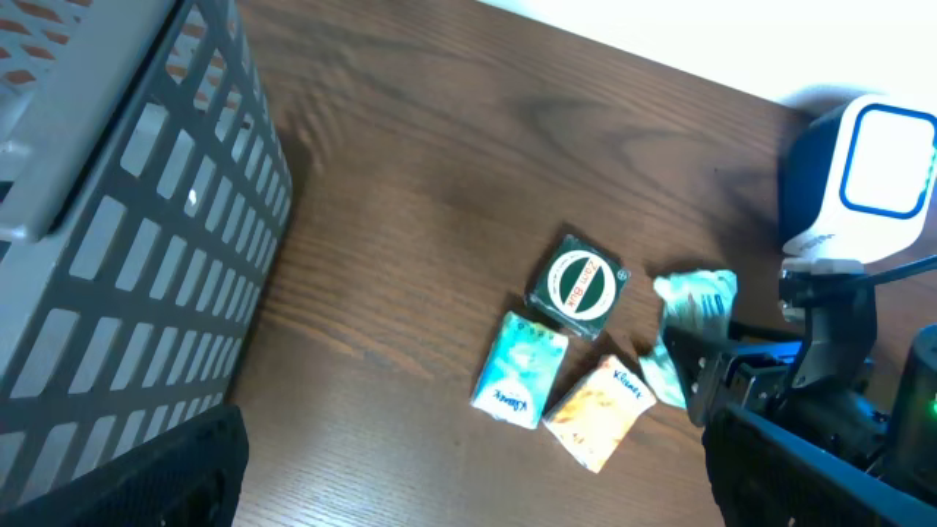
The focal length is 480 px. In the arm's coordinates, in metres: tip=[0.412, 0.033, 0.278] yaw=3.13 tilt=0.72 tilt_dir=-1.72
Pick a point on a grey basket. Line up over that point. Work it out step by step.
Grey basket: at (131, 220)
Where the gripper would land: (423, 400)
Gap right in the picture ≈ -0.108 m
Gap up in the picture ≈ 0.062 m
Picture right, in the arm's axes = (cos(yaw), sin(yaw)) = (cos(3.13), sin(3.13)) = (-1.000, 0.012)
Picture up, in the arm's axes = (-sin(yaw), cos(yaw)) = (-0.012, -1.000)
Move = gap right * picture right + gap up * picture up = -0.108 * (-1.000, 0.012) + 0.062 * (-0.012, -1.000) = (0.107, -0.063) m
Goal = tip + move = (0.412, 0.033) + (0.107, -0.063) = (0.519, -0.030) m
Length of the move = sqrt(0.107^2 + (-0.063)^2) = 0.124 m
Already lined up (within 0.02 m)? 0.124 >= 0.02, so no
